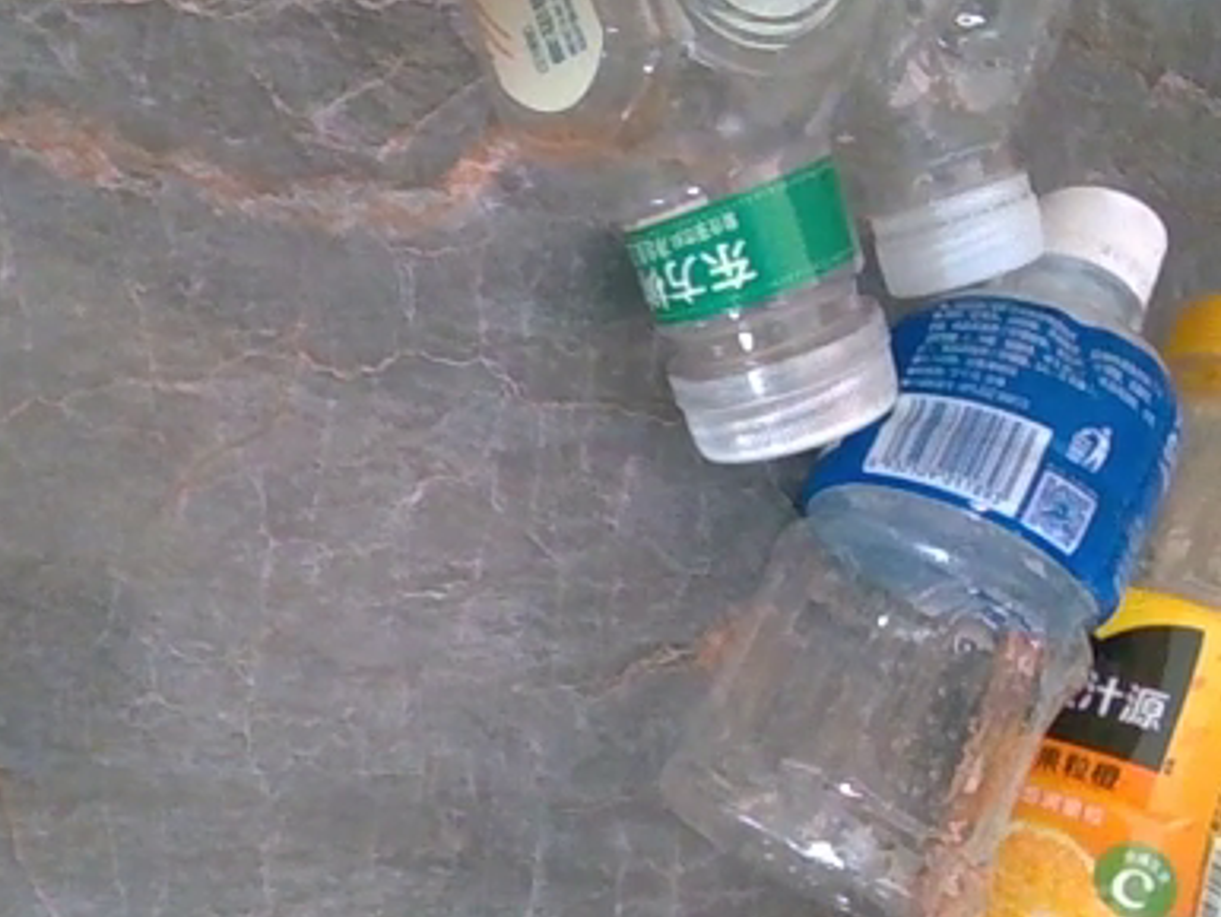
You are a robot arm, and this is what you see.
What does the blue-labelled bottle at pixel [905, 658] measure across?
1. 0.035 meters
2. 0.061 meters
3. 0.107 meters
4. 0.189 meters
2.
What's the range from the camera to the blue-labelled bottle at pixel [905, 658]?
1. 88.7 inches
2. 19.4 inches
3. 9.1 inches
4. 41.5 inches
3.
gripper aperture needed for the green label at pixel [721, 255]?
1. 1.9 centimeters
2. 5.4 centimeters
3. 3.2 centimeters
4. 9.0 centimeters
1.
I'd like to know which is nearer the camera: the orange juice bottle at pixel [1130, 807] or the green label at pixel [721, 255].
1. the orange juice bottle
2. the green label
2.
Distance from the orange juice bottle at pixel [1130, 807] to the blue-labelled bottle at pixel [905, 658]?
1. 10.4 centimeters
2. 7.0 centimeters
2.
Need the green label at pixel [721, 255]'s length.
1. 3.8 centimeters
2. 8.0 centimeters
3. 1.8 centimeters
1.
